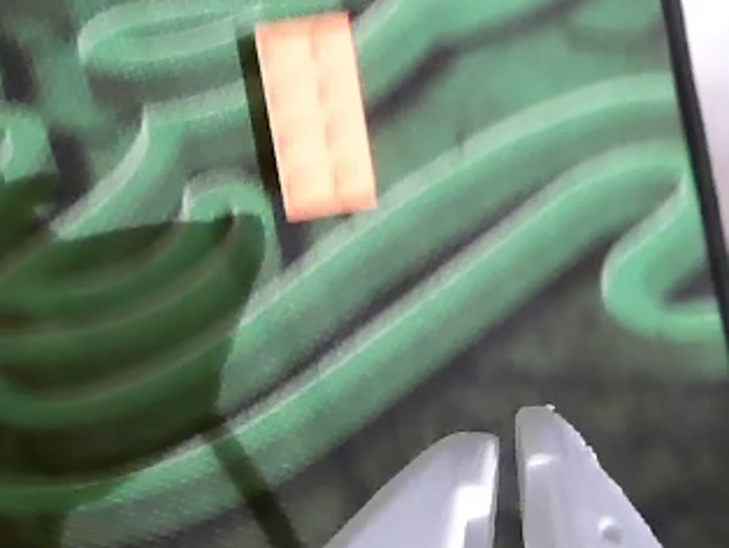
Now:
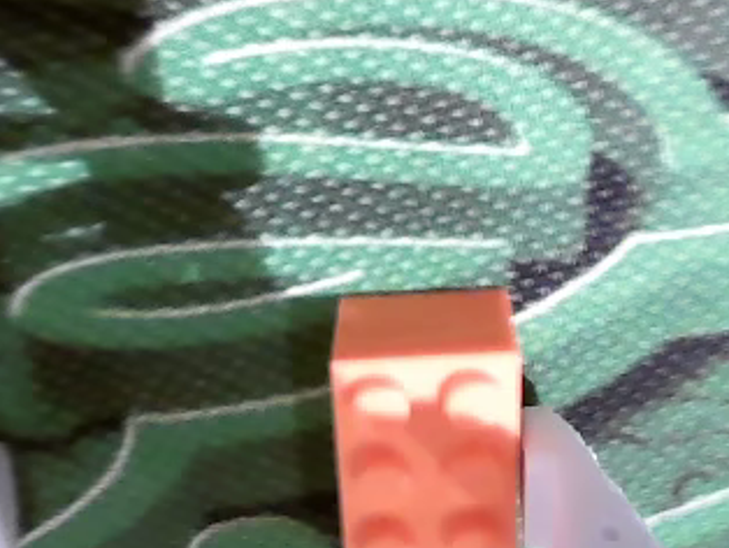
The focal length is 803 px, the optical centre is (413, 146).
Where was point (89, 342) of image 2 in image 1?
[119, 60]
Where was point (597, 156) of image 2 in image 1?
out of view
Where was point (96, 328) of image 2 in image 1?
[122, 51]
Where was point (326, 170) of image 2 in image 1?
out of view
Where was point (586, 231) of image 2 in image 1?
out of view
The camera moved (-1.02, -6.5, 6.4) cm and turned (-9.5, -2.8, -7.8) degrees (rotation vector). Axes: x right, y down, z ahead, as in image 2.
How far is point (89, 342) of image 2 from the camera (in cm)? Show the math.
Match in image 1: (119, 60)
Lens distortion: small
With the camera's turn undone = (119, 60) rotated by (9.5, 2.8, 7.8) degrees = (177, -113)
Shift in y = -113 - 342 = -455 px
Pixels from centre = -113 - 146 = -259 px
Depth = (focal length · move down - pixels from centre · move ahead) / shift = (803 · (-6.5) - (-259) · 6.4) / (-455) = (-5219.5 - (-1657.6)) / (-455) = -3561.9 / (-455) = 7.8 cm
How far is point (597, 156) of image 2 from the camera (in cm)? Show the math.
Match in image 1: out of view, so can't triangulate
Estimated depth ≈ 7.5 cm
